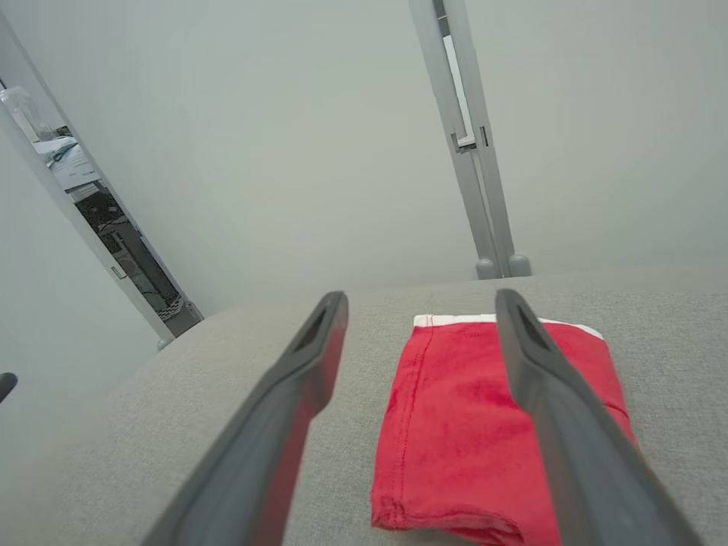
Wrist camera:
**what's the real distance the spot at column 661, row 213 to the spot at column 331, row 36
I need it in centimetres. Number only.**
65.8

**delta depth the spot at column 50, row 273 vs the spot at column 661, row 213 (centimetres)? Number only.**
26.7

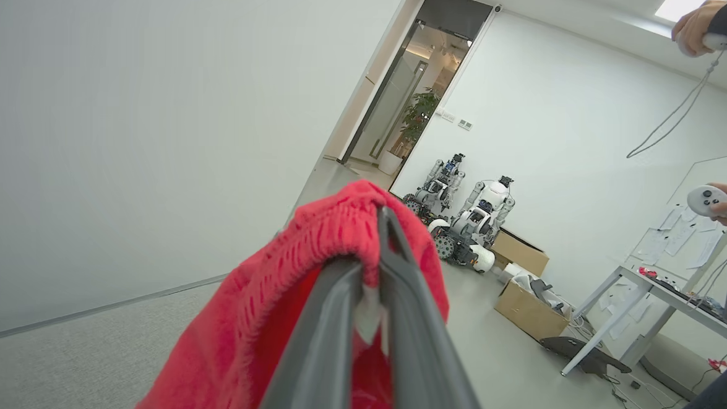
**what's the real distance the spot at column 110, row 151 to the spot at column 617, row 16
I need it in centimetres. Number only.**
351.6

**delta depth the spot at column 525, row 223 vs the spot at column 110, row 151 (centimetres)? Number only.**
270.9

